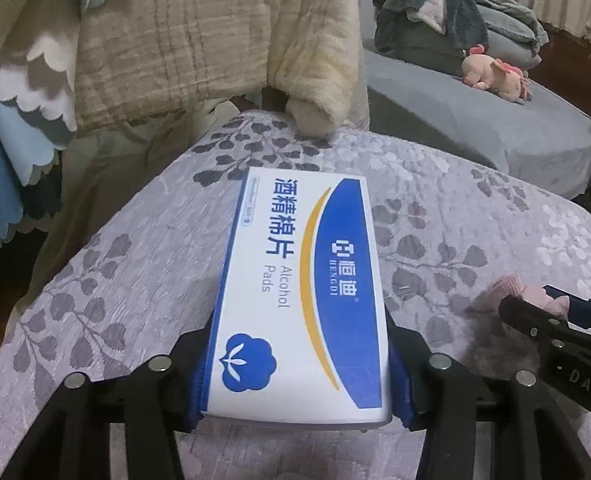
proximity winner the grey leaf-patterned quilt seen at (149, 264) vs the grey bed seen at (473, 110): The grey leaf-patterned quilt.
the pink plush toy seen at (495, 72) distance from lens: 34.0 inches.
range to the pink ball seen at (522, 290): 6.2 inches.
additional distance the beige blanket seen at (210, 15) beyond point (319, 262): 6.8 inches.
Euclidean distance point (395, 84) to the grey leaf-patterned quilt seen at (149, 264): 32.1 inches.
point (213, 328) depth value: 3.5 inches.
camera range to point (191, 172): 11.5 inches.
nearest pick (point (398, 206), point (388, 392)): Point (388, 392).
